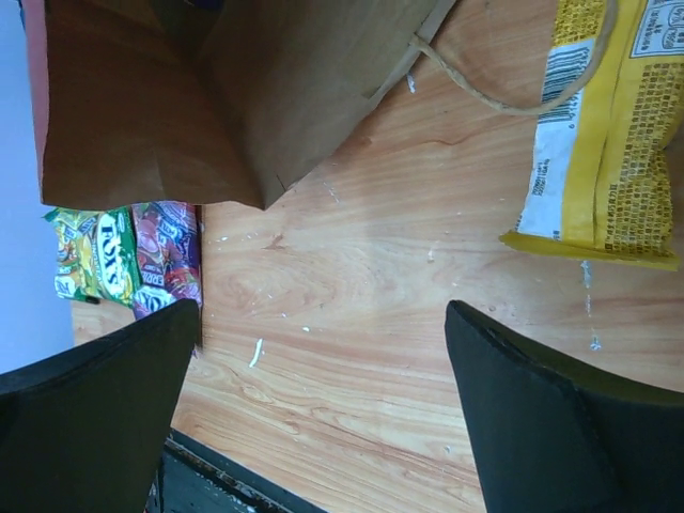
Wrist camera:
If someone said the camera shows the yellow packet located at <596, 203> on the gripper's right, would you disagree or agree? Agree
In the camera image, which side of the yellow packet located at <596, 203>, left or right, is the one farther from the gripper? Right
